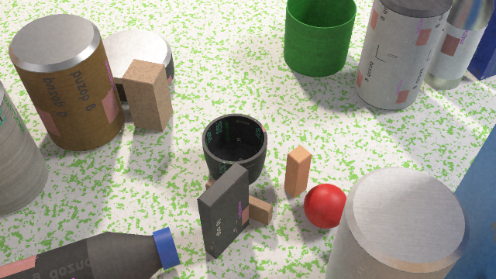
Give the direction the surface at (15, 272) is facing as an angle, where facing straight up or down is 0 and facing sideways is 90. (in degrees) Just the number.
16
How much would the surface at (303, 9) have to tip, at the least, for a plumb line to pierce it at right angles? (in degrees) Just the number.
90
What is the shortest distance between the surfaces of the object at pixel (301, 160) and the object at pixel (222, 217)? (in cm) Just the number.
4.7
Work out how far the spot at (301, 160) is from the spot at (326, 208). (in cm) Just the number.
4.3
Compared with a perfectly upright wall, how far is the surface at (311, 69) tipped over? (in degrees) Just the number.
1
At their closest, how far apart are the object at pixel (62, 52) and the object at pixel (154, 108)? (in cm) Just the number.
1.0
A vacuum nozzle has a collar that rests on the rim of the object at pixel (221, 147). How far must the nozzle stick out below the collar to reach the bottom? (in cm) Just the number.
3.4
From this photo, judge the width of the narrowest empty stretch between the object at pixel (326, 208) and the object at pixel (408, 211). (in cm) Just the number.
1.3
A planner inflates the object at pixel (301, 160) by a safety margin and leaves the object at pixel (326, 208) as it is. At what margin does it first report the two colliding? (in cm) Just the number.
1.1
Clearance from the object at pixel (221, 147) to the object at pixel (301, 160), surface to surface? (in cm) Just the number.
2.2
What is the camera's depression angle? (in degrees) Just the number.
51
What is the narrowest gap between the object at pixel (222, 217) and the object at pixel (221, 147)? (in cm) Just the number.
2.6
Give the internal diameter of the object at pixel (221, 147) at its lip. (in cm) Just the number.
5.1
